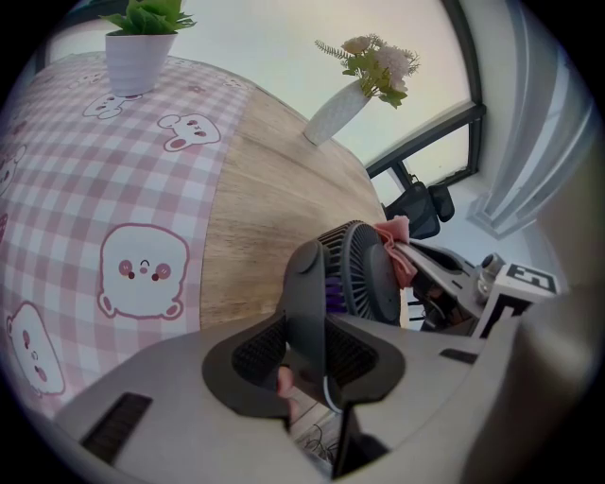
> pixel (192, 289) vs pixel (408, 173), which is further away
pixel (408, 173)
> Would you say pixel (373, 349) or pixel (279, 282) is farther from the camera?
pixel (279, 282)
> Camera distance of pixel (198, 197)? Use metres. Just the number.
0.125
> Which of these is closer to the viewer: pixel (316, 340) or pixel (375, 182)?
pixel (316, 340)
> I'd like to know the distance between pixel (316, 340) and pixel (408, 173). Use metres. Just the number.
1.614
